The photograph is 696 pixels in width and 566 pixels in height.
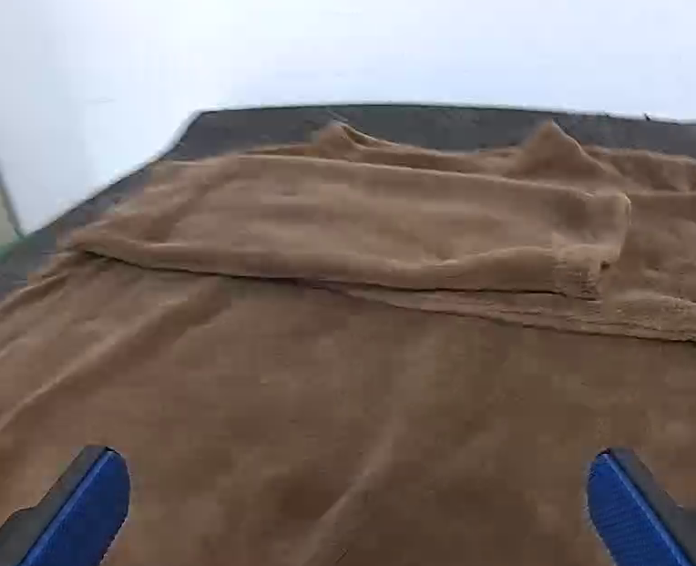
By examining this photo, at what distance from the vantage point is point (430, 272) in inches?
11.95

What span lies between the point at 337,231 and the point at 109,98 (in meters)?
0.784

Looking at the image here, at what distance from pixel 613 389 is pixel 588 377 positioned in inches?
0.55

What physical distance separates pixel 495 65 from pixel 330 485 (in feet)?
2.024

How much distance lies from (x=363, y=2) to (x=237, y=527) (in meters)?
0.676

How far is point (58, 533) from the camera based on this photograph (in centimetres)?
7.6

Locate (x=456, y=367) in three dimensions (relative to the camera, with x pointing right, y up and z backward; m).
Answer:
(0.052, -0.040, -0.263)

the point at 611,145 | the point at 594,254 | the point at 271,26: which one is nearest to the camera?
the point at 594,254

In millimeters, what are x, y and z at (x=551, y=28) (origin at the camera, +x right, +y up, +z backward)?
(253, 315, -619)

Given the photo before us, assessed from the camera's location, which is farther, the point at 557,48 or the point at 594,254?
the point at 557,48

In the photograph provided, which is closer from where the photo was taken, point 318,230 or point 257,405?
point 257,405

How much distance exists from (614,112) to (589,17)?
0.419 feet

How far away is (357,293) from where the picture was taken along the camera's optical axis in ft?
1.047

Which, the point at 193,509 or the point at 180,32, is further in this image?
the point at 180,32

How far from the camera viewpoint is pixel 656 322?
253mm

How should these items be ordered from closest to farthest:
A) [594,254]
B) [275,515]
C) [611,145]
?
[275,515] < [594,254] < [611,145]

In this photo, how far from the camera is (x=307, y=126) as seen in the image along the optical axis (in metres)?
0.652

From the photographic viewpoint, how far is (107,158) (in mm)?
1015

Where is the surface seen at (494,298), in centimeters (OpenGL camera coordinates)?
(7.8, -0.8, -29.4)

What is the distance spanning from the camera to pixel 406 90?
2.432ft

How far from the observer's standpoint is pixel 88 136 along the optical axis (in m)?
1.002

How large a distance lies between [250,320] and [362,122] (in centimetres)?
40.5

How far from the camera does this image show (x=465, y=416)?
23.7cm
